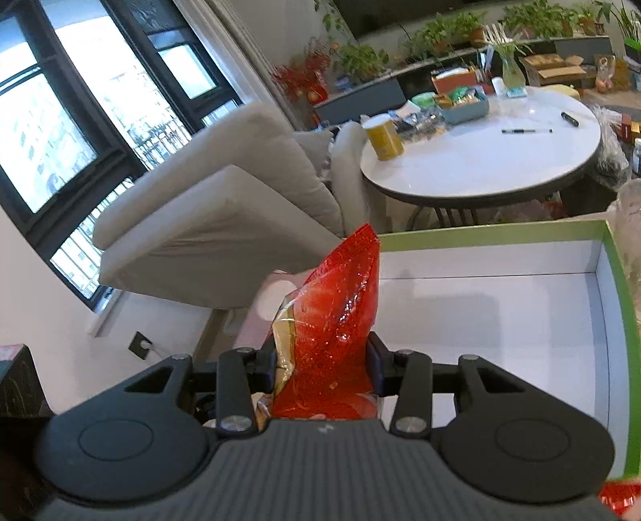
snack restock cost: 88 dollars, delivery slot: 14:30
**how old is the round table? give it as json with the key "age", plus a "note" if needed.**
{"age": null, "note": "can't tell the table's age from a photo"}

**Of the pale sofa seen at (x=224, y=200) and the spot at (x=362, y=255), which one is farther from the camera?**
The pale sofa seen at (x=224, y=200)

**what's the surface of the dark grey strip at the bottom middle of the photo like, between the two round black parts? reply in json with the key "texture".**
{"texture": "ridged, with fine parallel lines"}

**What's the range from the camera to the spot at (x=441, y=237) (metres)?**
0.270 m

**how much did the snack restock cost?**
88 dollars

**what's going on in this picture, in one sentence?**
a black gripper is holding a shiny packet next to an open box in a living room with an armchair, a round table and lots of plants.

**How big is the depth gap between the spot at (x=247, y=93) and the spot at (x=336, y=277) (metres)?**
1.786 m

